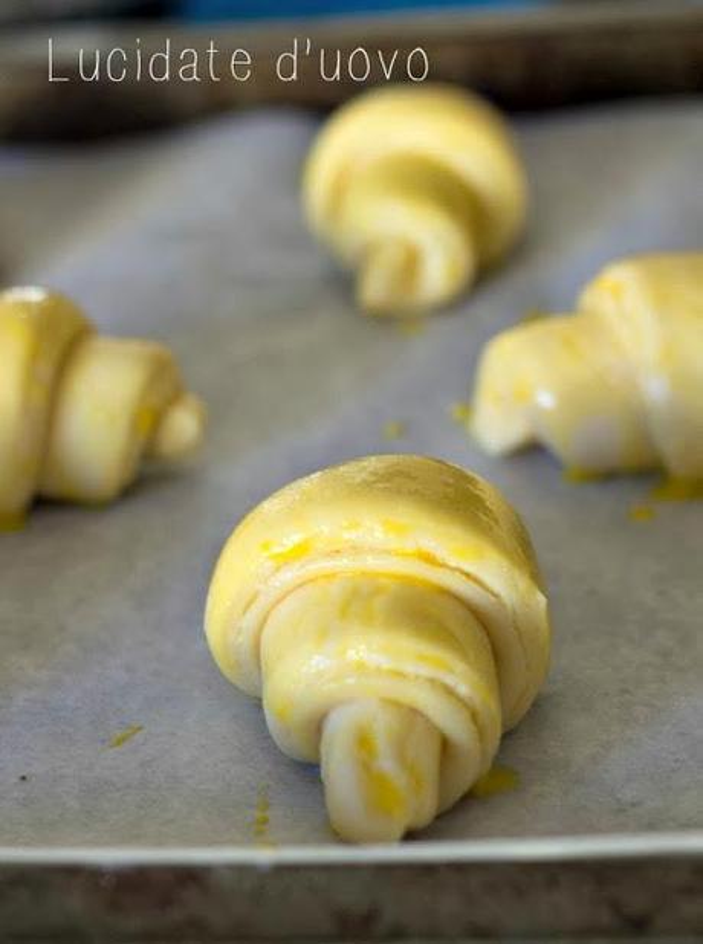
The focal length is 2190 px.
Compute the norm of the vector from the unbaked croissant near 384,633 to the point at 622,790. (Unit: mm) A rough figure will do. 48 millimeters
Find the distance between the point at 685,796 and the point at 225,588. (Unit: mm) A rough figure will do. 83 millimeters
For this image, determine the depth of the unbaked croissant near 384,633. (Unit: mm) A rough figure will do. 343 millimeters
Find the depth of the point at 225,588. (Unit: mm) A rough figure will do. 368 millimeters
From the camera, how far is the point at 248,682? (Unit: mm) A rough figure will do. 375 millimeters
camera to the point at 685,796 distance pls
(Unit: mm) A rough figure will do. 352 millimeters
distance from camera to the point at 622,790? (Unit: mm) A rough figure will do. 355 millimeters
